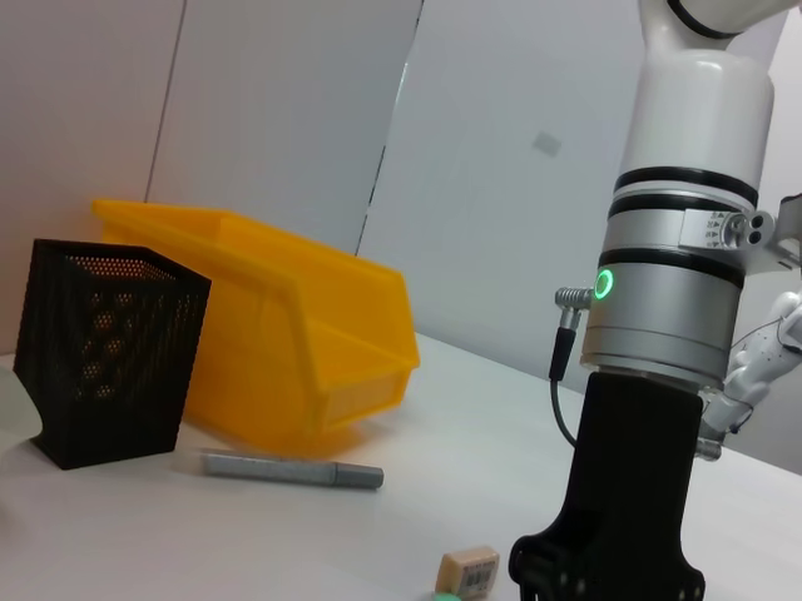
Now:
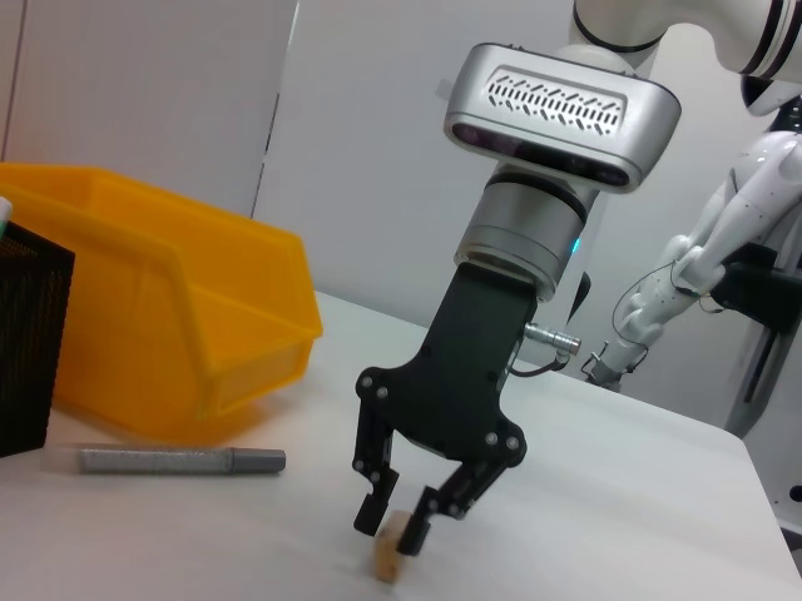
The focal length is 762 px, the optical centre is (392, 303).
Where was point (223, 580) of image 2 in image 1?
[326, 576]
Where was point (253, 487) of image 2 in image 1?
[353, 500]
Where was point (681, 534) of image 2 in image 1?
[770, 580]
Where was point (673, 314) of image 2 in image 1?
[780, 373]
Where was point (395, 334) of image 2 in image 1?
[486, 374]
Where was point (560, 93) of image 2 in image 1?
moved
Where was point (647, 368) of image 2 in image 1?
[752, 429]
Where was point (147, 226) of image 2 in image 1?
[265, 261]
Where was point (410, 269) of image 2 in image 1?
[504, 312]
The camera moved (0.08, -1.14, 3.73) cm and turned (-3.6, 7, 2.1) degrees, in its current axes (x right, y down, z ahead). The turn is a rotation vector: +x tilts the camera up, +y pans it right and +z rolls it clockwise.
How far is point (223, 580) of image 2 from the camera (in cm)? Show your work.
Match in image 1: (326, 576)
Lens distortion: small
With the camera's turn undone = (326, 576) rotated by (3.6, -7, -2.1) degrees = (242, 531)
Parallax in y = 531 - 580 = -49 px
Pixels from centre = 531 - 303 = 228 px
Depth = (focal length * move down - pixels from centre * move ahead) / parallax = (762 * (-1.14) - 228 * 3.73) / (-49) = (-868.68 - 850.44) / (-49) = -1719.12 / (-49) = 35.1 cm
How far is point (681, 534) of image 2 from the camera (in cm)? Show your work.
Match in image 1: (770, 580)
Lens distortion: small
With the camera's turn undone = (770, 580) rotated by (3.6, -7, -2.1) degrees = (662, 503)
Parallax in y = 503 - 534 = -31 px
Pixels from centre = 503 - 303 = 200 px
Depth = (focal length * move down - pixels from centre * move ahead) / parallax = (762 * (-1.14) - 200 * 3.73) / (-31) = (-868.68 - 746) / (-31) = -1614.68 / (-31) = 52.1 cm
